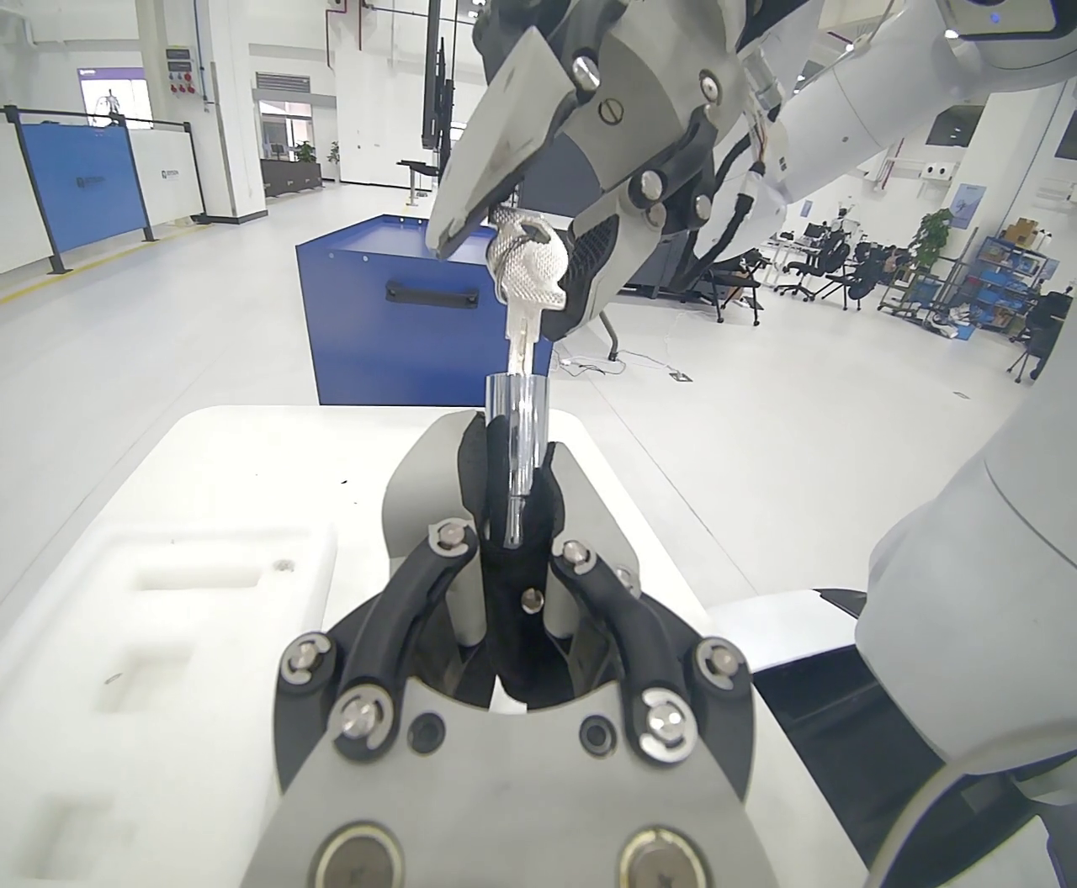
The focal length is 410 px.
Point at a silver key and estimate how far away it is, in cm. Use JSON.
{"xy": [527, 268], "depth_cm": 11.1}
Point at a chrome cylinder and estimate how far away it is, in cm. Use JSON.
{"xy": [518, 410], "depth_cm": 11.4}
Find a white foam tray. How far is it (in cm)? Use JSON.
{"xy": [126, 605], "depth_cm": 28.7}
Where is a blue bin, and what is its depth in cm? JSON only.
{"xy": [394, 321], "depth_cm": 64.0}
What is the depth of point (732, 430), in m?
2.113
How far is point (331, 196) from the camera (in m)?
6.190
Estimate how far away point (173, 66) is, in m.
3.719
